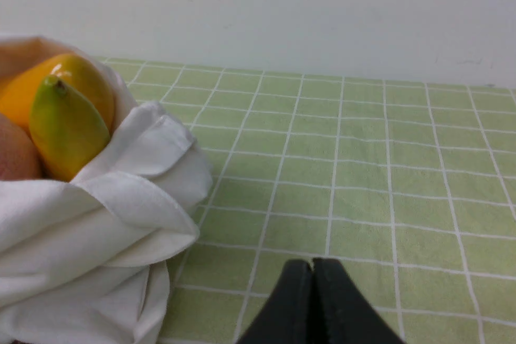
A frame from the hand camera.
Hey, how wide's the yellow banana @ [66, 124] in m? Leave out the unit. Answer: 0.039
From the camera, how far is the yellow banana @ [66, 124] in m? Leave out the unit. Answer: 0.234
